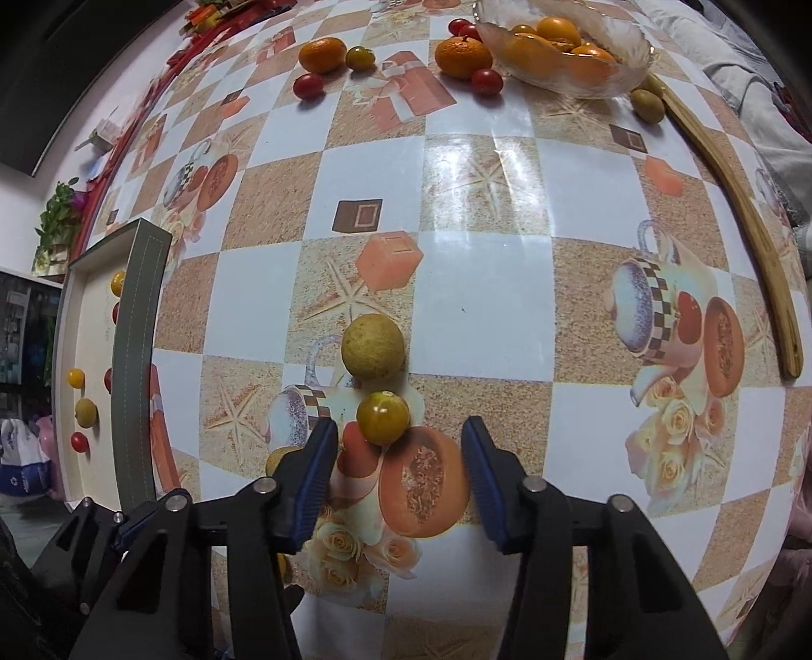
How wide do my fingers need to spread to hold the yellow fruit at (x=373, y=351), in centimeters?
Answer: 2.4
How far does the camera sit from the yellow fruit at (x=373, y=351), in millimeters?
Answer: 115
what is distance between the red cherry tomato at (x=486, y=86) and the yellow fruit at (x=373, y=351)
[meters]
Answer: 0.169
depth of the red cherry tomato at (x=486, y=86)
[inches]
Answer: 5.2
